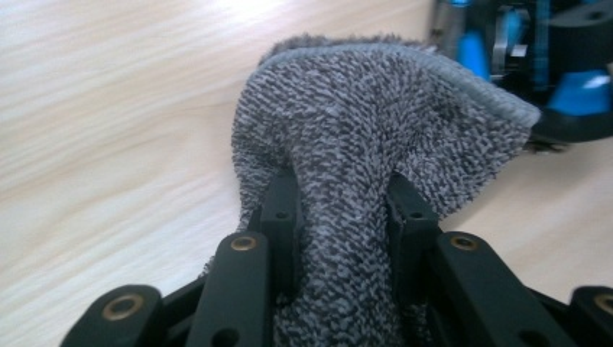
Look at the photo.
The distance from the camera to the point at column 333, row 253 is 0.066 metres.
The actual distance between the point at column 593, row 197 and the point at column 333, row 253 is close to 0.128 metres.
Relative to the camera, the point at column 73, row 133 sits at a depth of 0.127 metres.
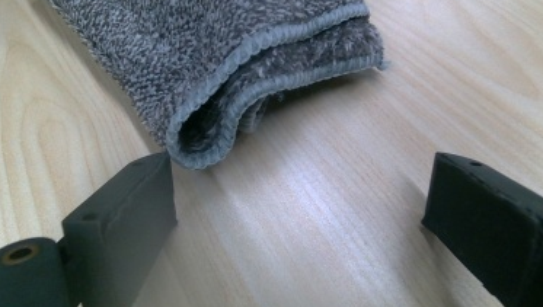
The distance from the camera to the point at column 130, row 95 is 0.108 metres.
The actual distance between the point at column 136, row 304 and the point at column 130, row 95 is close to 0.067 metres.
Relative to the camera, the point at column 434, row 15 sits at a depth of 0.148 metres.
